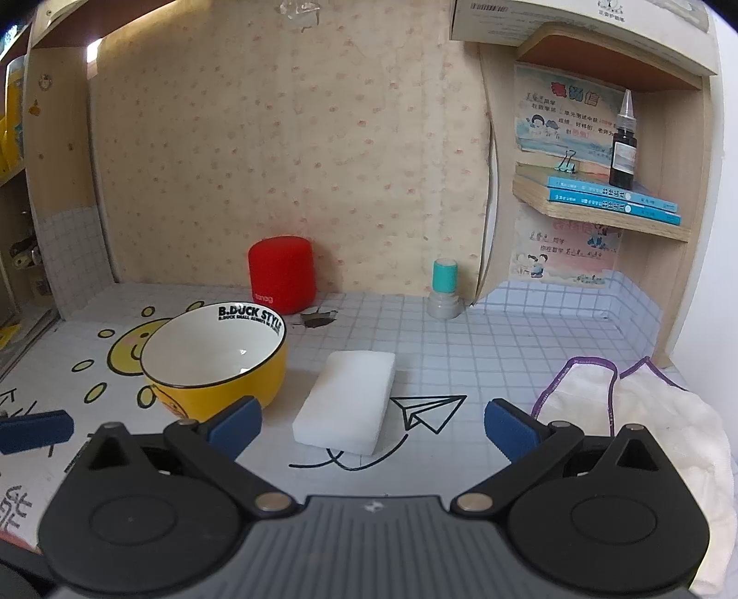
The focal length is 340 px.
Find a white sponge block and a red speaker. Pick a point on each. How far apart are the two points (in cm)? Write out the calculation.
White sponge block: at (342, 414), depth ≈ 24.0 cm
Red speaker: at (280, 263), depth ≈ 36.9 cm
Offset in the image plane ≈ 15.4 cm
Depth offset = 36.9 - 24.0 = 12.9 cm
Straight-line distance = √(offset in the image plane² + depth offset²) = √(15.4² + 12.9²) = 20.1 cm
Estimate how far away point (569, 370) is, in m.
0.276
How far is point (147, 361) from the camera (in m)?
0.212
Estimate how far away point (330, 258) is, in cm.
43.2
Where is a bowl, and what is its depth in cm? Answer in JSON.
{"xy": [216, 354], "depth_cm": 28.0}
